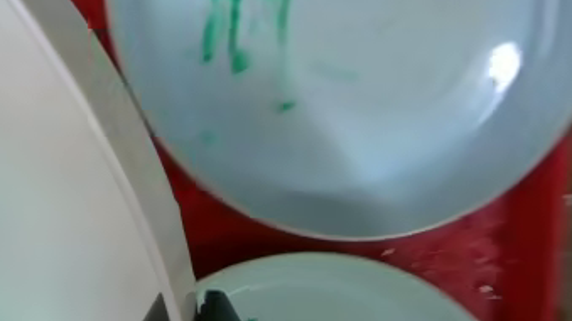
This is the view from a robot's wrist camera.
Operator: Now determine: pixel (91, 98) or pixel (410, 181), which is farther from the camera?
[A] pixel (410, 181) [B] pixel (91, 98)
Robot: A
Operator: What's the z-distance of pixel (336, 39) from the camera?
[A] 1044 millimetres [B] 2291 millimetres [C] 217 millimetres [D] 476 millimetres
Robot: C
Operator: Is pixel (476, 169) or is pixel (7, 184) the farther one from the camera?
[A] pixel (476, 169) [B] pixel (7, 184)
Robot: A
